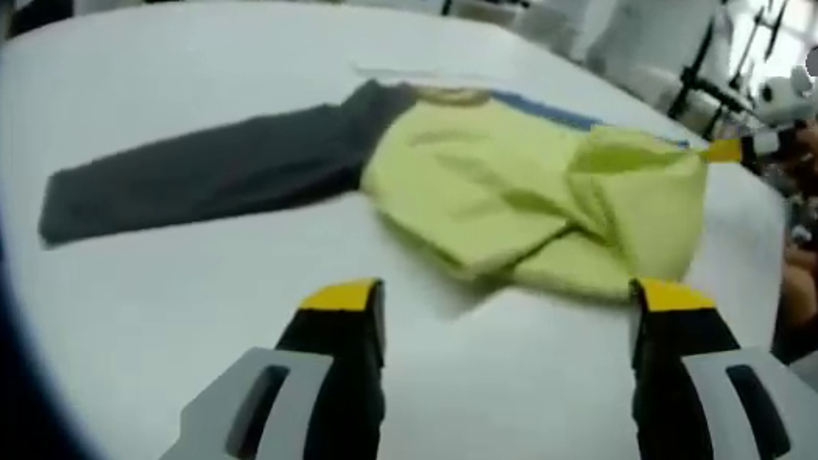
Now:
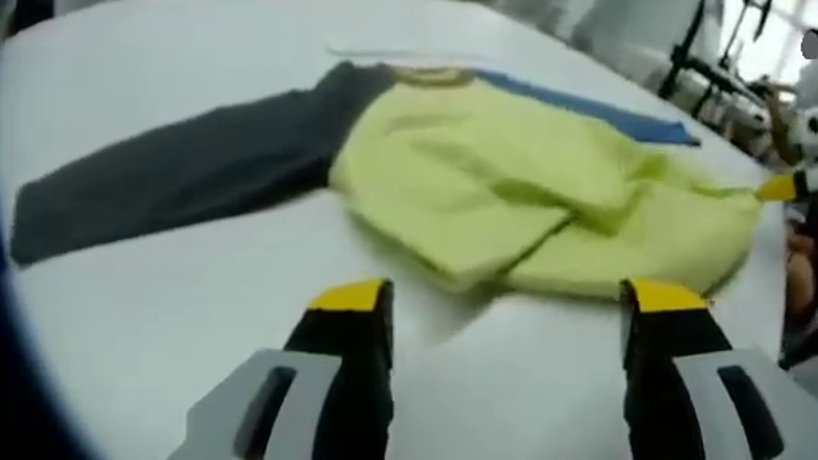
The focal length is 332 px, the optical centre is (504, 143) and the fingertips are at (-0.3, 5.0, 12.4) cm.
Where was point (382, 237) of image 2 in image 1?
[407, 235]
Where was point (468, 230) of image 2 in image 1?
[479, 232]
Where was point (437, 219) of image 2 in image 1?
[453, 222]
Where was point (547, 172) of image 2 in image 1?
[553, 184]
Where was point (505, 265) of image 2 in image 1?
[510, 262]
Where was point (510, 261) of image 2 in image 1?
[514, 258]
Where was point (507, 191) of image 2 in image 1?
[515, 199]
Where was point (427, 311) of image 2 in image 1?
[441, 303]
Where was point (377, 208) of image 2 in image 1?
[403, 210]
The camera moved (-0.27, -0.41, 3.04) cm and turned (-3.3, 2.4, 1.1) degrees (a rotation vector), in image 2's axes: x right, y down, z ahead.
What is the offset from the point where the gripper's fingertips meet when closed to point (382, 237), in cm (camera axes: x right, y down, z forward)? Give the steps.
In image 1: (407, 235)
Lens distortion: too large to triangulate
Estimated depth ≈ 17.7 cm
Right of the camera ≈ -7.1 cm
Down from the camera ≈ 5.5 cm
Offset = (right, down, depth) - fingertips = (-7.1, 5.5, 17.7) - (-0.3, 5.0, 12.4) = (-6.8, 0.5, 5.3) cm
Between the fingers? no
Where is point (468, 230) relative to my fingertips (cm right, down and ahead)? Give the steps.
In image 1: (479, 232)
Lens distortion: small
Without the rotation = (479, 232) rotated by (3.3, -2.4, -1.1) degrees = (467, 213)
Parallax in y = 213 - 230 = -17 px
Pixels from centre = 213 - 143 = 70 px
Depth = (focal length * move down - pixels from centre * move ahead) / parallax = (332 * (-0.41) - 70 * 3.04) / (-17) = (-136.12 - 212.8) / (-17) = -348.92 / (-17) = 20.5 cm
Right of the camera = (x - centre x) * depth / focal length = (468 - 504) * 20.5 / 332 = -2.2 cm
Down from the camera = (y - centre y) * depth / focal length = (230 - 143) * 20.5 / 332 = 5.4 cm
Offset = (right, down, depth) - fingertips = (-2.2, 5.4, 20.5) - (-0.3, 5.0, 12.4) = (-1.9, 0.4, 8.1) cm
Between the fingers? no
